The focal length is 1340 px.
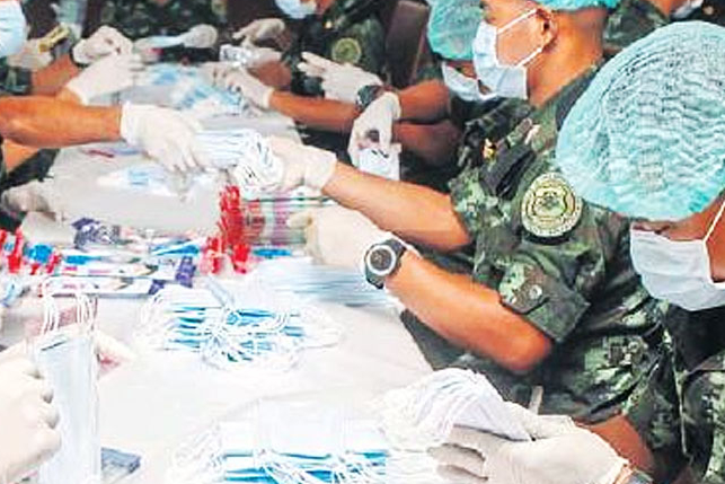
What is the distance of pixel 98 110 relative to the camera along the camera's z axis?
279cm

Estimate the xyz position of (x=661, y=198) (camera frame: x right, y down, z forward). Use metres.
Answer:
(0.29, -0.04, 1.39)

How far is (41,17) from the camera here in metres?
6.61

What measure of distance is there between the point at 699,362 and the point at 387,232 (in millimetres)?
824

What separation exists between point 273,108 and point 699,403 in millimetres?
2842

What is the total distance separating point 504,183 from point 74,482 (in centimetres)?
113

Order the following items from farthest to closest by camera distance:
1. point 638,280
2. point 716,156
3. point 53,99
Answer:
1. point 53,99
2. point 638,280
3. point 716,156

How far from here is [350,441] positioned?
5.17ft

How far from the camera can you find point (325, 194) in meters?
2.59

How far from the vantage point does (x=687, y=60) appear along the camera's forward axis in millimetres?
1398

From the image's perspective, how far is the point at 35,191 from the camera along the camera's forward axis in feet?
9.25

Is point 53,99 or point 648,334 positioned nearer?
point 648,334

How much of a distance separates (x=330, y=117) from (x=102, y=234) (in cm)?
174

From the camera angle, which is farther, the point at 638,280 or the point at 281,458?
the point at 638,280

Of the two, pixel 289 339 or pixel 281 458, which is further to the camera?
pixel 289 339

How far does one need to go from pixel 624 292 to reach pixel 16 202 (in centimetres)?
144

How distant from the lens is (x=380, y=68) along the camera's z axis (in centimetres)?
488

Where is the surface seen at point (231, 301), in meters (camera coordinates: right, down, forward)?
(-0.20, 0.09, 2.06)

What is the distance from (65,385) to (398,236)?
132 cm

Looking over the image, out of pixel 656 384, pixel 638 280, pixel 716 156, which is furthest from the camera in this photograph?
pixel 638 280

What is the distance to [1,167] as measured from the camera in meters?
3.07

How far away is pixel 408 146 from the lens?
390cm

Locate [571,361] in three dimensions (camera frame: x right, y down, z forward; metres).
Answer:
(0.31, 0.18, 2.09)
